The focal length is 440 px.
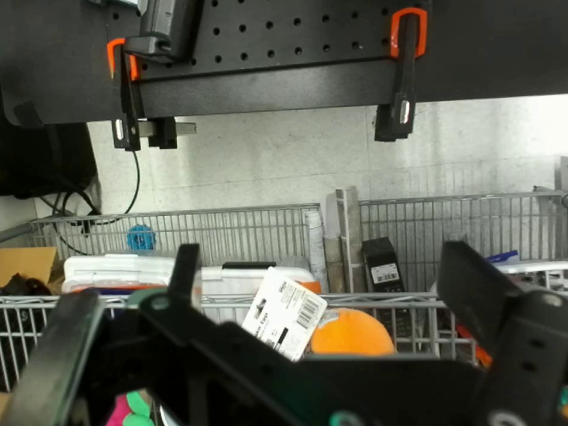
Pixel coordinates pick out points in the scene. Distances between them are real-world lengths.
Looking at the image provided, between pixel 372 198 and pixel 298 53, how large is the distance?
0.813 meters

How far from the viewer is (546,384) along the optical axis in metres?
0.081

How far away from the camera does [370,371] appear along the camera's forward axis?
0.302 feet

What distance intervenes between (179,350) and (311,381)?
32 millimetres

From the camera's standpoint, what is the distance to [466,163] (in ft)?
3.757

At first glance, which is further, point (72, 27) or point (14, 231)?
point (14, 231)

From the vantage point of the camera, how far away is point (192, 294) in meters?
0.128

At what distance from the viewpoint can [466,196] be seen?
3.545 feet

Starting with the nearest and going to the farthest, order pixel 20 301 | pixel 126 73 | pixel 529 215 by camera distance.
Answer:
pixel 126 73, pixel 20 301, pixel 529 215

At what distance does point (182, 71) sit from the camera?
420 millimetres

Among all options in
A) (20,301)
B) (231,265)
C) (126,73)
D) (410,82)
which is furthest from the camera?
(231,265)

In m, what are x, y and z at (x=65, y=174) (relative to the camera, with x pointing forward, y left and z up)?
(1.095, 0.566, 0.100)

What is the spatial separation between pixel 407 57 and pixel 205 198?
36.39 inches

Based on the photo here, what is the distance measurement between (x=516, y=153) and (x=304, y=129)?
1.698 feet

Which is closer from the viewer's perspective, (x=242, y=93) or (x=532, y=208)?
(x=242, y=93)

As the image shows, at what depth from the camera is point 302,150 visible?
1.184 m

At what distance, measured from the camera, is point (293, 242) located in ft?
3.661

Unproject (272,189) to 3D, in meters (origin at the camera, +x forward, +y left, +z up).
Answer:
(1.211, 0.034, 0.066)

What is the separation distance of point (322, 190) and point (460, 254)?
1.046m

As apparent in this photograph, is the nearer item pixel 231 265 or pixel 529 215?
pixel 231 265

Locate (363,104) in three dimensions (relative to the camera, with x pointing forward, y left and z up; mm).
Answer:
(425, -74, 103)

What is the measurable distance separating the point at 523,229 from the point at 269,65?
36.09 inches

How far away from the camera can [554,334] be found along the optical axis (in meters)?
0.098
